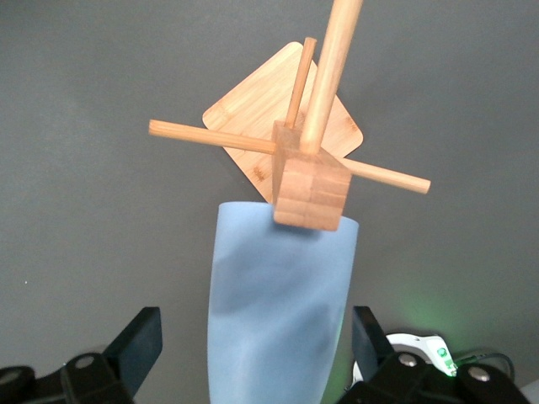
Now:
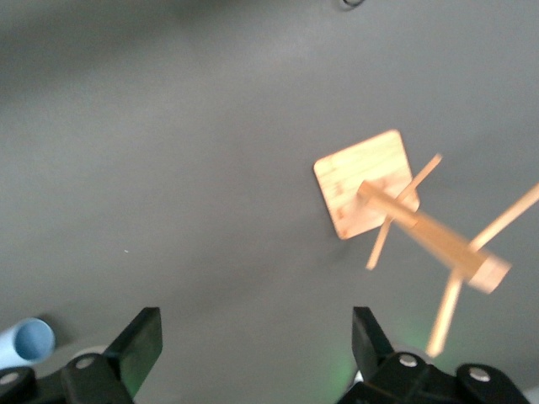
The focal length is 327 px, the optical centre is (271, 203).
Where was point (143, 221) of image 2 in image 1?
[32, 244]
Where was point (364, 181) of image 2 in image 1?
[275, 122]
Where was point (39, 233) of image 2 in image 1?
out of view
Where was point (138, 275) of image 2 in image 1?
[52, 307]
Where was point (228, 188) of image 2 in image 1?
[112, 178]
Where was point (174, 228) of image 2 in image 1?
[70, 243]
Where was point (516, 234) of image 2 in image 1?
[520, 138]
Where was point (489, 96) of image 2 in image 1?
out of view
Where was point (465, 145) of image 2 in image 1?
[404, 32]
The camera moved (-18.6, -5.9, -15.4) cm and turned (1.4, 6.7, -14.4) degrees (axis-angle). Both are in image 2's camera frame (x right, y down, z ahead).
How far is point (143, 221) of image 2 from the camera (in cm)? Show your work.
Same point in image 1: (32, 244)
Lens distortion: small
Without the rotation = (32, 244) rotated by (-1.4, -6.7, 14.4) degrees = (-37, 184)
Disparity in x = -37 - 143 = -180 px
Pixels from centre = -37 - 271 = -308 px
Depth = (focal length * move right - pixels from centre * move ahead) / disparity = (327 * (-18.6) - (-308) * (-15.4)) / (-180) = (-6082.2 - 4743.2) / (-180) = -10825.4 / (-180) = 60.1 cm
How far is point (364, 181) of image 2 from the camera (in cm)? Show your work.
Same point in image 1: (275, 122)
Lens distortion: small
Without the rotation = (275, 122) rotated by (-1.4, -6.7, 14.4) degrees = (256, 129)
Disparity in x = 256 - 364 = -108 px
Pixels from centre = 256 - 271 = -15 px
Depth = (focal length * move right - pixels from centre * move ahead) / disparity = (327 * (-18.6) - (-15) * (-15.4)) / (-108) = (-6082.2 - 231) / (-108) = -6313.2 / (-108) = 58.5 cm
